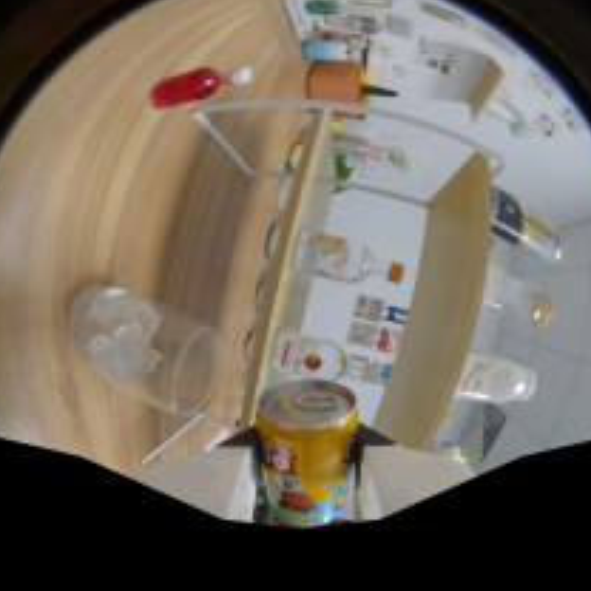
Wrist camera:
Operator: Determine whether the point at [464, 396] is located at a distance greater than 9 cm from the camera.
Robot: Yes.
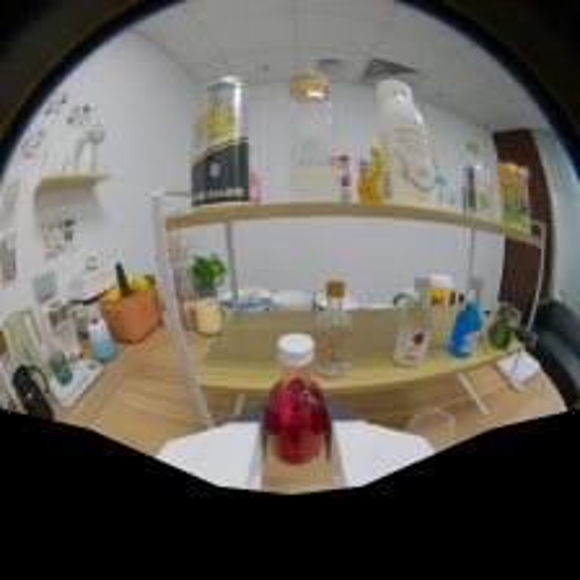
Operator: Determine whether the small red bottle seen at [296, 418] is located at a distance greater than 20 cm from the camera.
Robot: No.
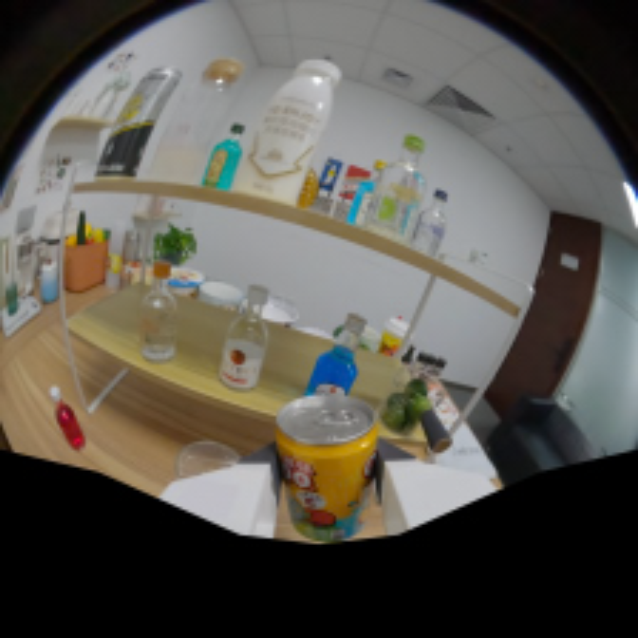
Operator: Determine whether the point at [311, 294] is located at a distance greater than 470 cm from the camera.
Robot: No.
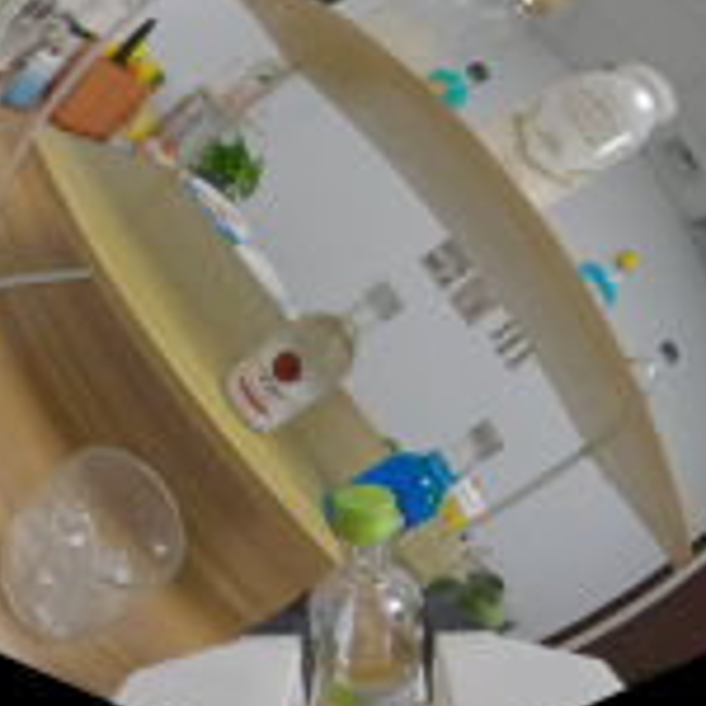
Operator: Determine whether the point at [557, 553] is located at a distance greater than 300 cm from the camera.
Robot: No.
